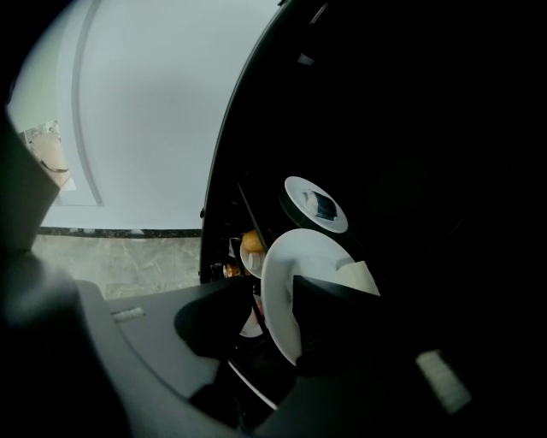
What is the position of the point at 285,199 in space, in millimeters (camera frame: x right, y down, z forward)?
(19, -28, 211)

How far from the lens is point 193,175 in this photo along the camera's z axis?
0.463 m

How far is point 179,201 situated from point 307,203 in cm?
58.5

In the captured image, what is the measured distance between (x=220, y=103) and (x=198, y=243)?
740 millimetres

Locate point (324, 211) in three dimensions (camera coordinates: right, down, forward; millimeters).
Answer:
(85, -8, 209)

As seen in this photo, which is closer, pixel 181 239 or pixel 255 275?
pixel 255 275

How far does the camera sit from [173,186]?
455mm

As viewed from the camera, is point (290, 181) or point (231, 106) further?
point (290, 181)

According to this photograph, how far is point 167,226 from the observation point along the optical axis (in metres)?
0.593

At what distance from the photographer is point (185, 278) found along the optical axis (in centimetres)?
56.2

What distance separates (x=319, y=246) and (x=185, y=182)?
0.564m

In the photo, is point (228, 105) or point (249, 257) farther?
point (249, 257)

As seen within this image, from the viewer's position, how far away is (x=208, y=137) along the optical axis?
14.98 inches

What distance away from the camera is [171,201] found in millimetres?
501

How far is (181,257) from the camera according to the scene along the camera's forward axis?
0.625m

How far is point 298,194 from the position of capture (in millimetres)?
234

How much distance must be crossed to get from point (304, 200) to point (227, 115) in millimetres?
179

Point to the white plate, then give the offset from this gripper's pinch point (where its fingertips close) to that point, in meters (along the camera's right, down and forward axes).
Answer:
(281, 257), offset (0.014, -0.016, 0.005)
